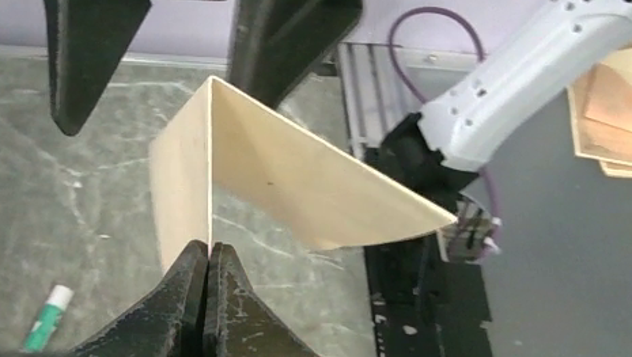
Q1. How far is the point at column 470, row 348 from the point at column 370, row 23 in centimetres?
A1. About 44.5 centimetres.

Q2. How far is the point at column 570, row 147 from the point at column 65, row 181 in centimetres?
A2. About 63.2 centimetres.

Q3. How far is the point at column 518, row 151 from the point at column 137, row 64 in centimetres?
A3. About 50.3 centimetres.

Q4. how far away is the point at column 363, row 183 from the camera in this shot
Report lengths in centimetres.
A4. About 15.5 centimetres.

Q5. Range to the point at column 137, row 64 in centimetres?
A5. About 75.4 centimetres.

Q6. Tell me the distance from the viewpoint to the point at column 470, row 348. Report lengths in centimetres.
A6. About 60.8 centimetres.

